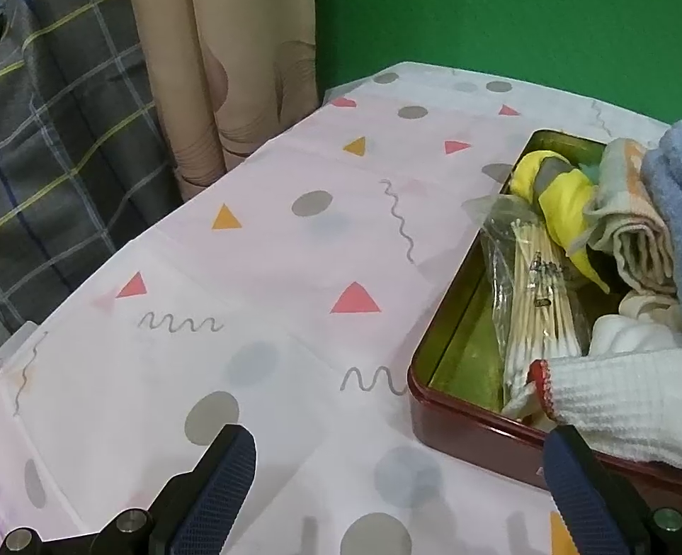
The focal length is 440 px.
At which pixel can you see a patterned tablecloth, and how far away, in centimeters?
column 275, row 272, 28.3 cm

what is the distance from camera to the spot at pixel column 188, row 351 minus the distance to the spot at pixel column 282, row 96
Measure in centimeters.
around -31.7 cm

